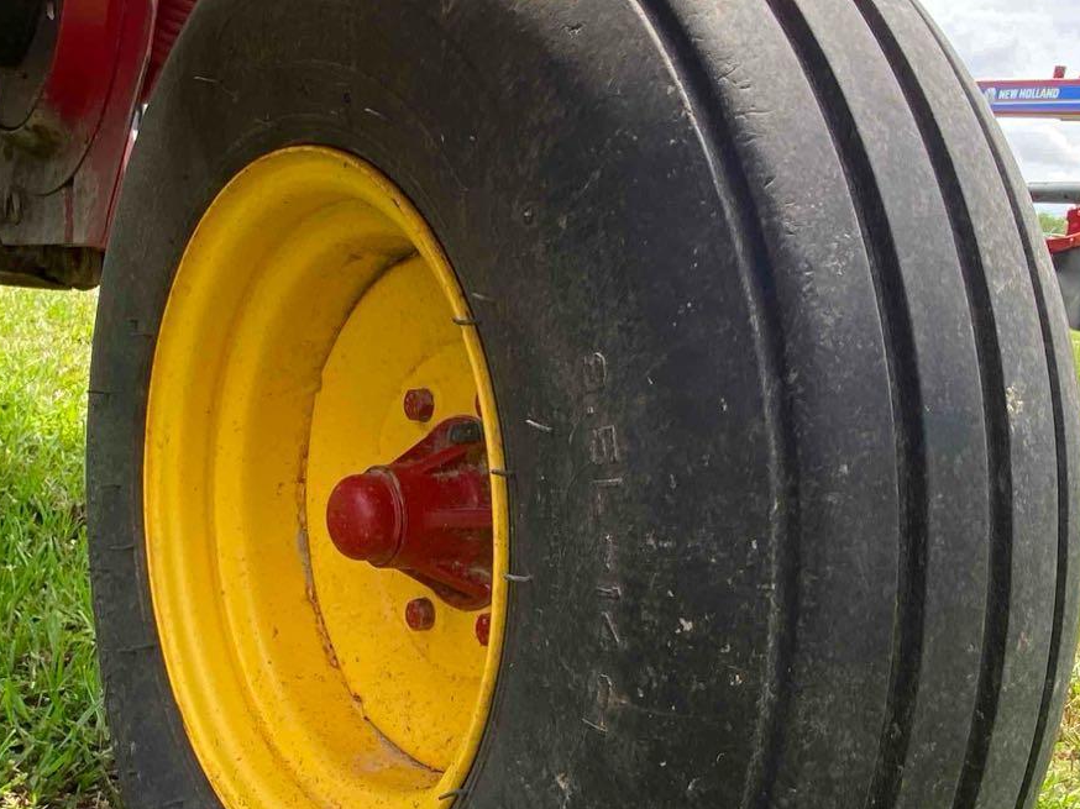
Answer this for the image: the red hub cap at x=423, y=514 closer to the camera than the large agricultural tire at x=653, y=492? no
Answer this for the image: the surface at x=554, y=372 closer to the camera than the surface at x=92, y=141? yes
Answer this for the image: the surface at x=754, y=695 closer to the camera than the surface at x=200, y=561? yes
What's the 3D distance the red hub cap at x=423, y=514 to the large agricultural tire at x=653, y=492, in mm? 286 millimeters
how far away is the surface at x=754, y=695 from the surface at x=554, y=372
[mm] 190 millimeters
